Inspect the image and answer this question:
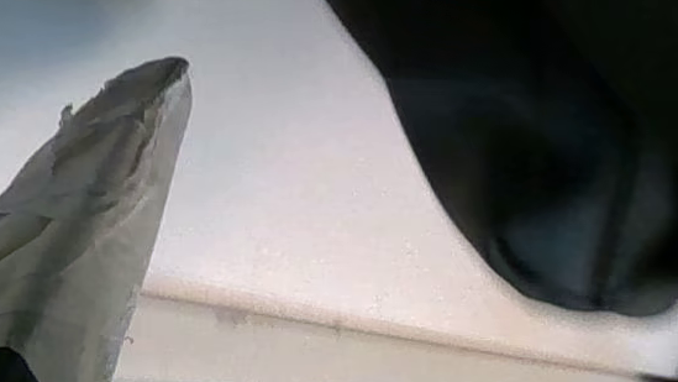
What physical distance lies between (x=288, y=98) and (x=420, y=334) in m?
0.128

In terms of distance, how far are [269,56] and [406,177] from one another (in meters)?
0.075

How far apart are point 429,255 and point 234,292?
0.286 feet

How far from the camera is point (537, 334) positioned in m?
0.378

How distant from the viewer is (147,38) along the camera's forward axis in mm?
164

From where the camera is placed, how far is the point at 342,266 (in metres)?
0.243

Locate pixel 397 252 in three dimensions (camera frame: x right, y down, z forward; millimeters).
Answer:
(19, 20, 262)

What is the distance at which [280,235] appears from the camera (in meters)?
0.217

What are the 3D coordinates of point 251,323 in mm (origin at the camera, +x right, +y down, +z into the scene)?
(-23, 35, 222)

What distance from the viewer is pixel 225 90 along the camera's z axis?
0.605ft

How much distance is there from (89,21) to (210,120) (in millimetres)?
39

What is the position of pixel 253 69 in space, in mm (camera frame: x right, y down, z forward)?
(-19, -28, 188)

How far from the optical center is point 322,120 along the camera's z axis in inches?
8.35

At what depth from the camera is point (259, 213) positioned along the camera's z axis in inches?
8.20

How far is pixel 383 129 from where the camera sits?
232 mm

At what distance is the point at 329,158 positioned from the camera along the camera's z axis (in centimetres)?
22.0
